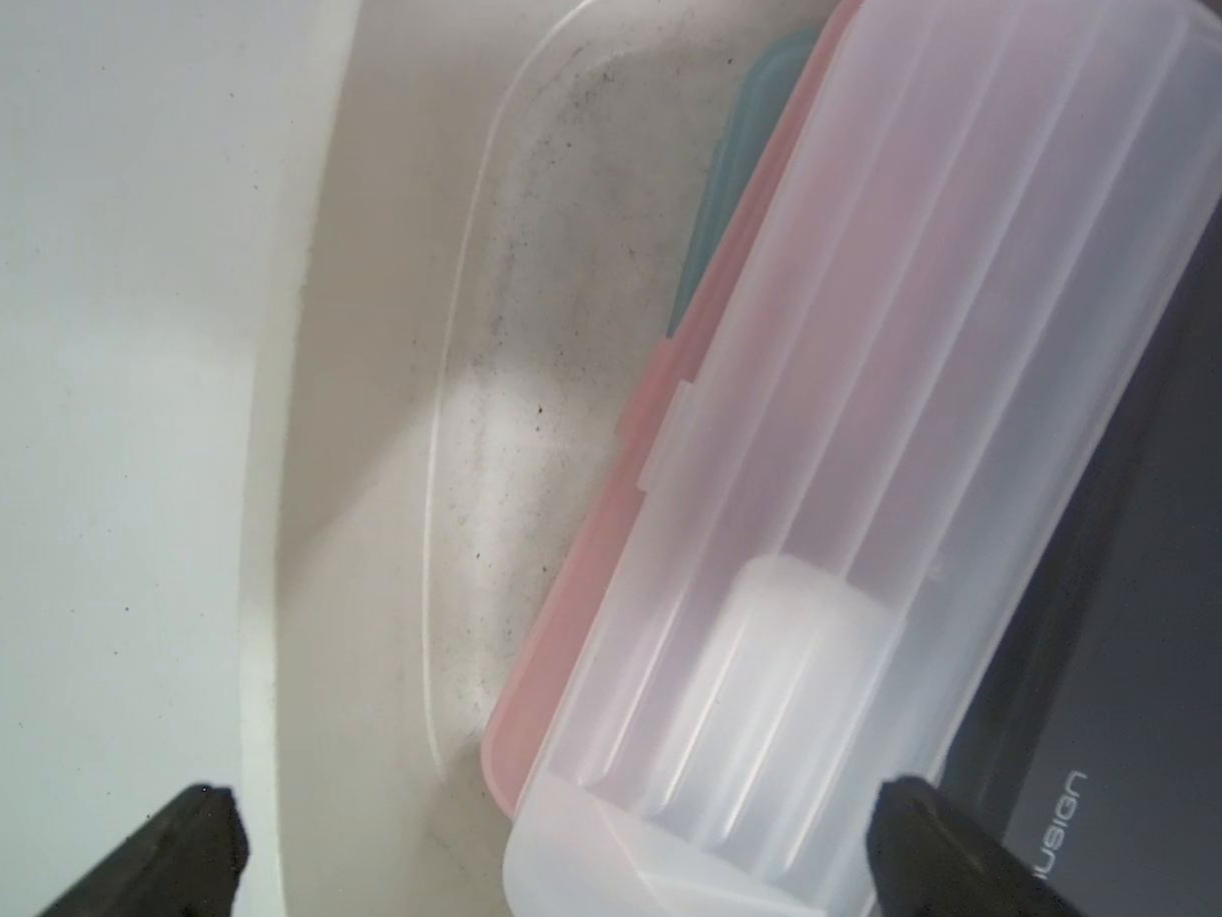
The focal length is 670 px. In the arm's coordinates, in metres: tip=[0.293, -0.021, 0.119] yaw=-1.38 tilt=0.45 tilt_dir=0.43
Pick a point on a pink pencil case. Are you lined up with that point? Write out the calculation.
Pink pencil case: pixel (525, 708)
Spot straight below the gripper: (588, 674)
Error right in the picture ≈ -0.016 m
Error up in the picture ≈ -0.012 m
Picture right, in the arm's axes = (cos(yaw), sin(yaw)) = (cos(-1.38), sin(-1.38)) = (0.190, -0.982)
Picture up, in the arm's axes = (-sin(yaw), cos(yaw)) = (0.982, 0.190)
Move = error right * picture right + error up * picture up = -0.016 * (0.190, -0.982) + (-0.012) * (0.982, 0.190) = (-0.015, 0.013) m
Goal = tip + move = (0.293, -0.021) + (-0.015, 0.013) = (0.278, -0.008) m
Distance to move = sqrt((-0.015)^2 + 0.013^2) = 0.01985 m
Lined up (within 0.02 m)? 0.01985 < 0.02, so yes
